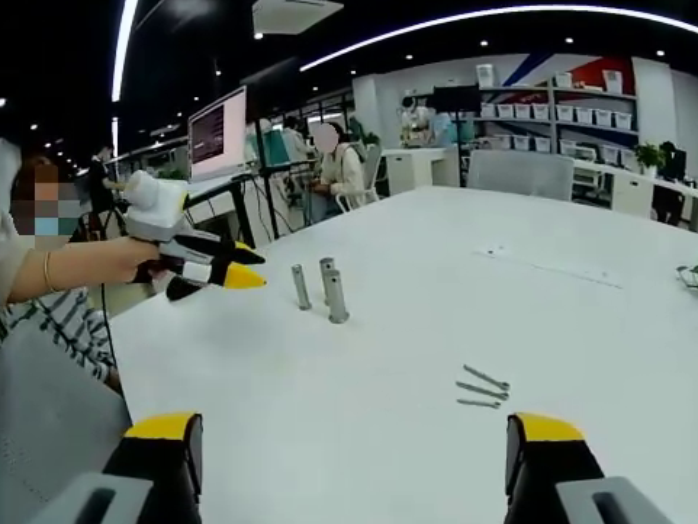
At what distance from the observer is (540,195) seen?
0.930 meters

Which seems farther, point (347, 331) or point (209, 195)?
point (209, 195)

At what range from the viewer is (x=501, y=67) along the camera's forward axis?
4401mm

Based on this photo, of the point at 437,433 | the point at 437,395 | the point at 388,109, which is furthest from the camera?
the point at 388,109

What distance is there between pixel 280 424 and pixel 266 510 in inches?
3.34

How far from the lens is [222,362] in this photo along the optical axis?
32.6 cm

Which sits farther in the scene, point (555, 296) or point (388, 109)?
point (388, 109)

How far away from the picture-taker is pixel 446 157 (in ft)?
12.616

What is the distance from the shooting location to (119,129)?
3891 mm

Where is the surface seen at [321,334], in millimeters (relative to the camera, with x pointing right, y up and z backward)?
(-33, -87, -359)

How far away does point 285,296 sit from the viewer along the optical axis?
0.465 metres

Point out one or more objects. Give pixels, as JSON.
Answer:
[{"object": "seated person", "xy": [32, 269]}]

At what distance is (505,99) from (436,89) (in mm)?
1882

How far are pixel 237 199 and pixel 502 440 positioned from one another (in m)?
0.961

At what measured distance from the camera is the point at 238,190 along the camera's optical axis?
93.1cm

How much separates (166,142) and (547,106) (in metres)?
6.609

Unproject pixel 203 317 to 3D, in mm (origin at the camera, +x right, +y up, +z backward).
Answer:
(-225, -83, -432)

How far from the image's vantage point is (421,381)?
0.879ft
